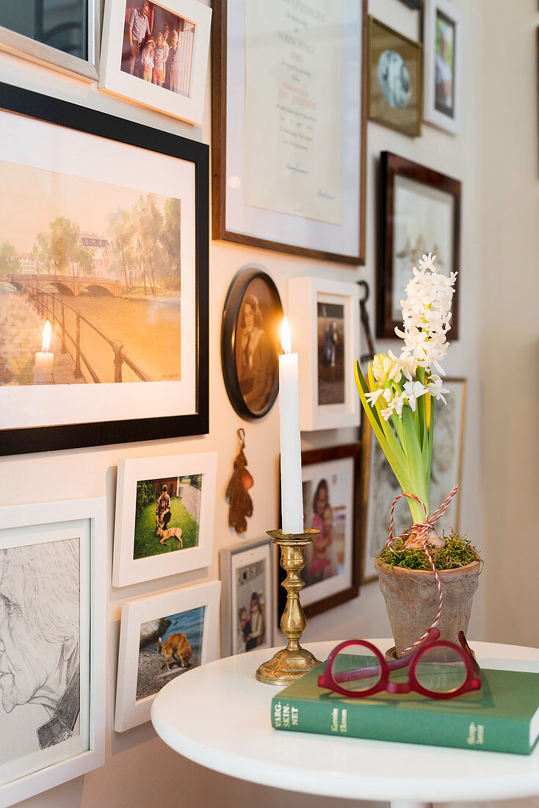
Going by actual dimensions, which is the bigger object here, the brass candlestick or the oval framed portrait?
The oval framed portrait
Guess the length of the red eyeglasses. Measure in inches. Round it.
Around 6 in
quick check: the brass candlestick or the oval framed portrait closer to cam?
The brass candlestick
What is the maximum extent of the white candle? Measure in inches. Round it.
Around 8 in
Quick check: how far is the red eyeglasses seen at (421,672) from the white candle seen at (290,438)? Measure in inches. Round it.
Around 10 in
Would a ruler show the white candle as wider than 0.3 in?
Yes
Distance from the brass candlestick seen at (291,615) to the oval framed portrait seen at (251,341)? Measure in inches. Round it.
Around 13 in
